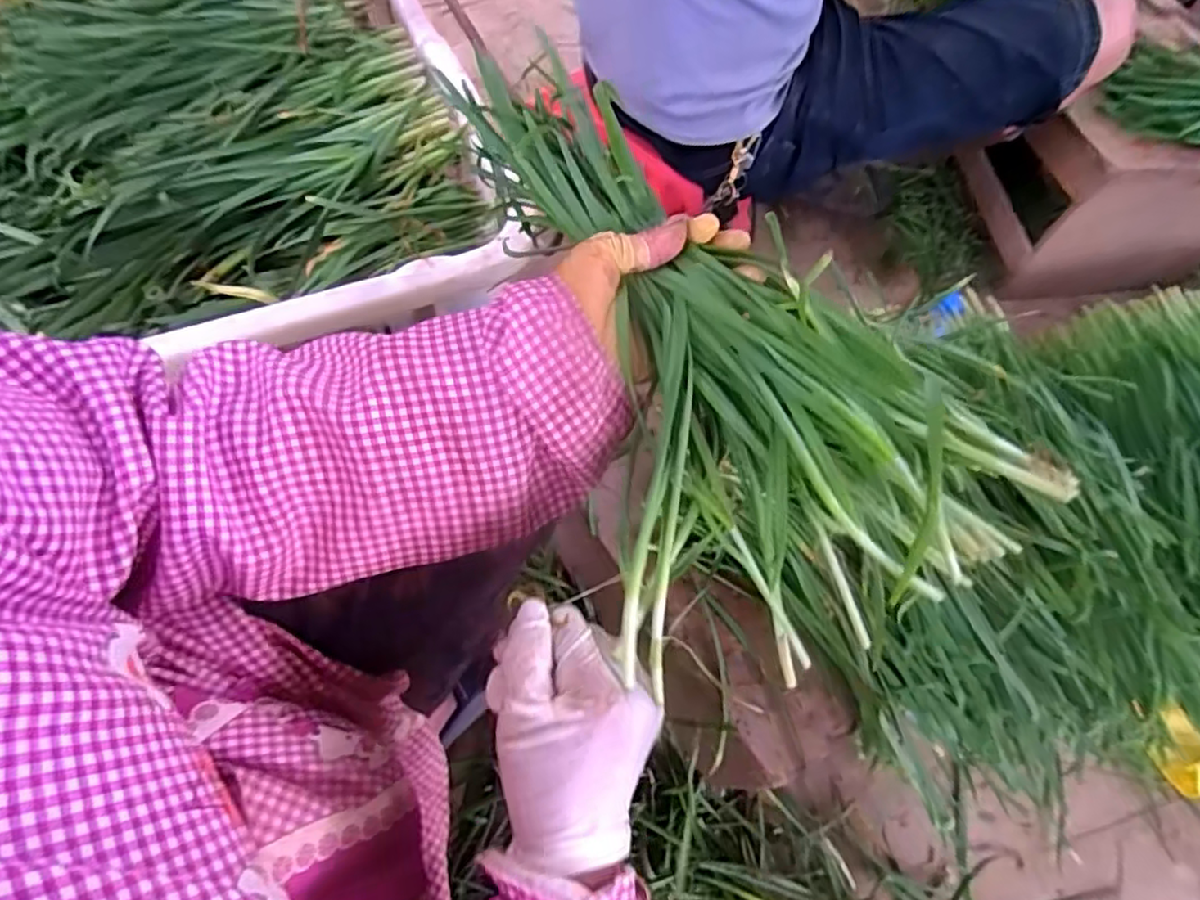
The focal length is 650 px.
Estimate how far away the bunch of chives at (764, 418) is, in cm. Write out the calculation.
Endpoints: (451, 97), (1012, 553)
Physical size ≈ 38.6 cm
Size in the image = √((1012 − 451)² + (553 − 97)²) = 723 px
Distance from the camera = focal length × physical size / size in the image = 650 × 38.6 / 723 = 34.7 cm
